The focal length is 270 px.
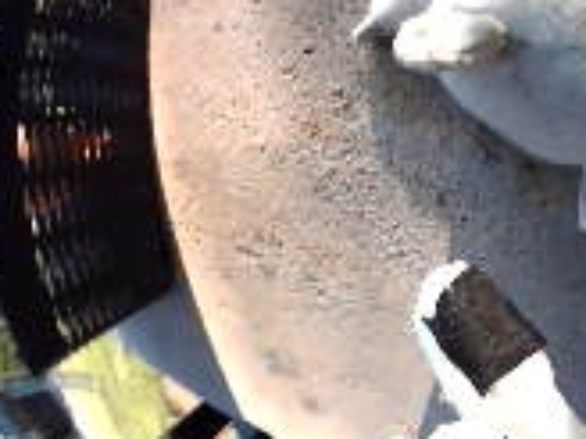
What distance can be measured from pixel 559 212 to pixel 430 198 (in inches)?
2.37

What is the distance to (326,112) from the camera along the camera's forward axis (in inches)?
5.38

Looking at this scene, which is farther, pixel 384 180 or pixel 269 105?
pixel 269 105

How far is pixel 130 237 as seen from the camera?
19.6 cm

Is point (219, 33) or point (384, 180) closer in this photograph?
point (384, 180)

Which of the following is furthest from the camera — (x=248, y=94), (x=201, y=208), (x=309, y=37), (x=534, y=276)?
(x=201, y=208)

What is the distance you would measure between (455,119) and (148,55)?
242mm

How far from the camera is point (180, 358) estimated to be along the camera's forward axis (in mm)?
286

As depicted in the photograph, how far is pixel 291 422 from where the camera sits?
209 millimetres

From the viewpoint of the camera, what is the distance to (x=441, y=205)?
4.52 inches

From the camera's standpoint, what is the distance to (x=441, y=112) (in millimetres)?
108

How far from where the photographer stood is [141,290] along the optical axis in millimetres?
202

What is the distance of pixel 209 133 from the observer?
7.13 inches

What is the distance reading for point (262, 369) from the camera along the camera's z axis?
0.21 m

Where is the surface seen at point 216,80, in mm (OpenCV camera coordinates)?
(-51, -93, 172)

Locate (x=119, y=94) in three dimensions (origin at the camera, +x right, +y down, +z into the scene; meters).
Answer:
(-0.135, -0.103, 0.188)

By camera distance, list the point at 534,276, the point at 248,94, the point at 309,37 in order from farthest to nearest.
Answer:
the point at 248,94, the point at 309,37, the point at 534,276

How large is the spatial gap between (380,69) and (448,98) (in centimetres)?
3.4

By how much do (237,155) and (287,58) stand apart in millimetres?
64

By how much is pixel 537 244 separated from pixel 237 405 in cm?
30.2

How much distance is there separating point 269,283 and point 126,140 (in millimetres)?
158

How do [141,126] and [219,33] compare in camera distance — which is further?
[141,126]

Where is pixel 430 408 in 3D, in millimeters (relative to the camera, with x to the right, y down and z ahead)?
(88, 119, 133)
